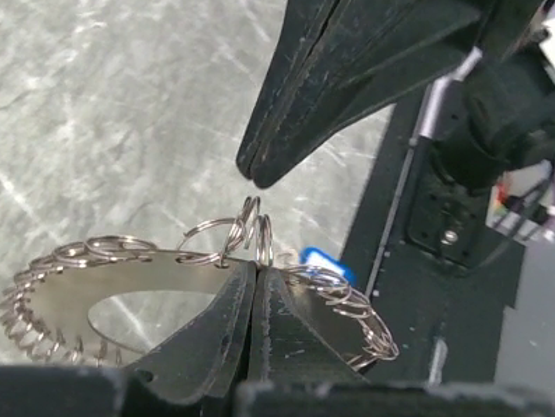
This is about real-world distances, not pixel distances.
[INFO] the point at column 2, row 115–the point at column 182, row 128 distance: 14.3 centimetres.
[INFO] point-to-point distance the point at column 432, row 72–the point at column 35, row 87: 38.5 centimetres.
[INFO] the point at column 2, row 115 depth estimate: 43.7 centimetres.
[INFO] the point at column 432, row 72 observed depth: 16.7 centimetres.
